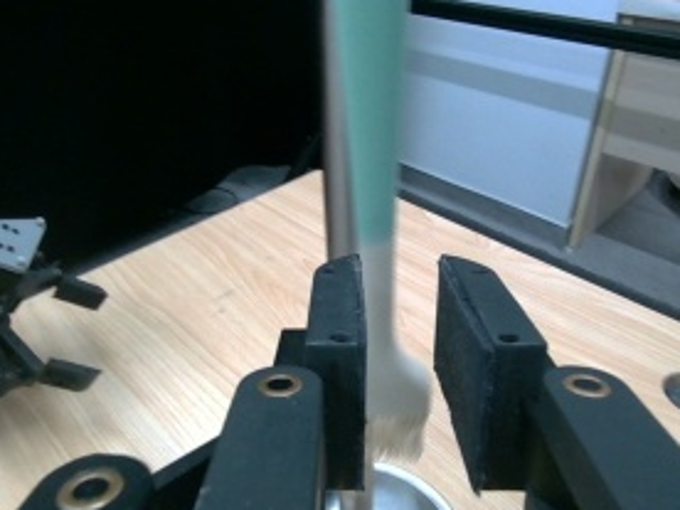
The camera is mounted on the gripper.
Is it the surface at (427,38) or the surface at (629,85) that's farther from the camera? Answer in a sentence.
I'd go with the surface at (427,38).

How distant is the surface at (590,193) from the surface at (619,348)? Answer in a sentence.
I'd say 126 cm.

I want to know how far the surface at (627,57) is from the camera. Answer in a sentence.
That's 139 cm.

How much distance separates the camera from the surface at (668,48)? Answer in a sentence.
It's 98 cm away.

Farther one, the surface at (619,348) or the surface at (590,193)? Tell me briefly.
the surface at (590,193)

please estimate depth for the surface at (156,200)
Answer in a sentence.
The camera is 146 cm from the surface at (156,200).

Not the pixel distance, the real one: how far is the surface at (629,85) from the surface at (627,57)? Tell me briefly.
Around 7 cm, point to point.

